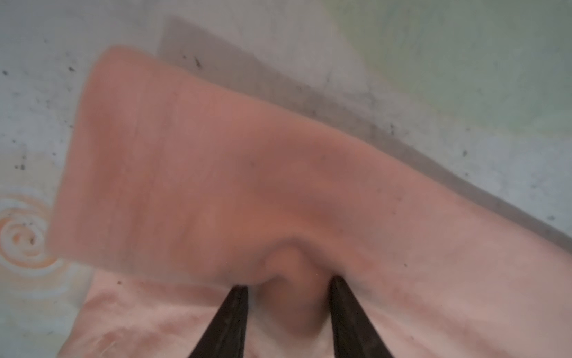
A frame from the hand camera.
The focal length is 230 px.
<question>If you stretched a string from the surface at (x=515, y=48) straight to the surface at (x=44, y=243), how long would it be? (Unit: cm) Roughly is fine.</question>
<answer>Around 19 centimeters, point to point.</answer>
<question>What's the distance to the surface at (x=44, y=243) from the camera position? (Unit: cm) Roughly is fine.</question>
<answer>Estimated at 10 centimeters.</answer>
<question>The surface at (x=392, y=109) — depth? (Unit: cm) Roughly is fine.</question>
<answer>8 centimeters or so.</answer>
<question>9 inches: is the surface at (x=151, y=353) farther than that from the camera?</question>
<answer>no</answer>
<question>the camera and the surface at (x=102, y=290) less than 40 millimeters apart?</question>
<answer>no</answer>
